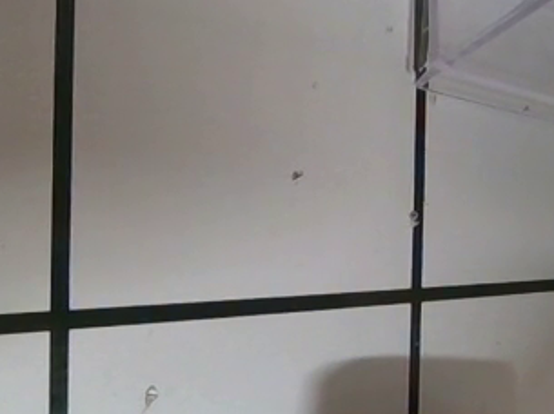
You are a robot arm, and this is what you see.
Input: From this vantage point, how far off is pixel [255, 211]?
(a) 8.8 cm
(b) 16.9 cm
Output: (b) 16.9 cm
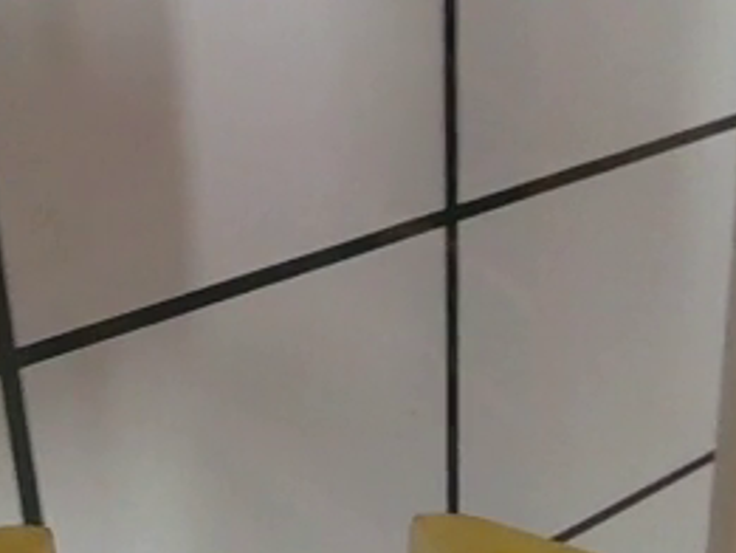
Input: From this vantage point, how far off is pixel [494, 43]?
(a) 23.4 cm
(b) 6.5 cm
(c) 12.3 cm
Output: (a) 23.4 cm
